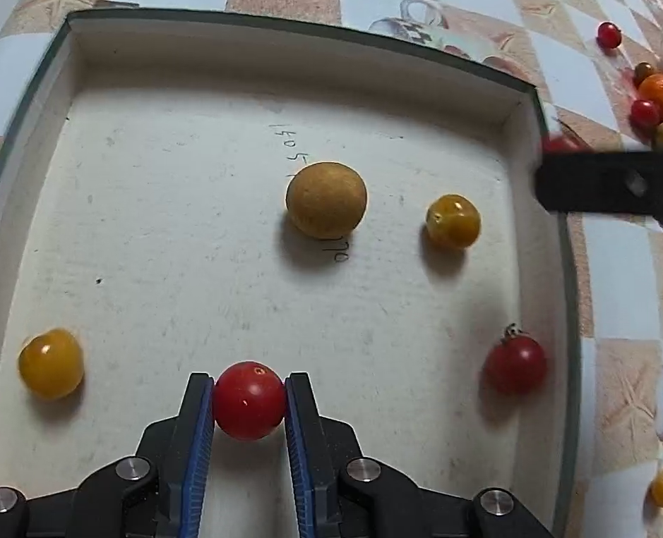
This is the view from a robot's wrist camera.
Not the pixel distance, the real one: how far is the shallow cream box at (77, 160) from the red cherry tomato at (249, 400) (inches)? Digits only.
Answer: 4.7
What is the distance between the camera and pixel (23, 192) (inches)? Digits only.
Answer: 5.1
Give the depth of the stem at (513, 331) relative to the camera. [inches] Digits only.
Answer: 6.2
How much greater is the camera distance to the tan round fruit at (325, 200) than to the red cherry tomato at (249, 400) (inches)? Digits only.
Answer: 1.2
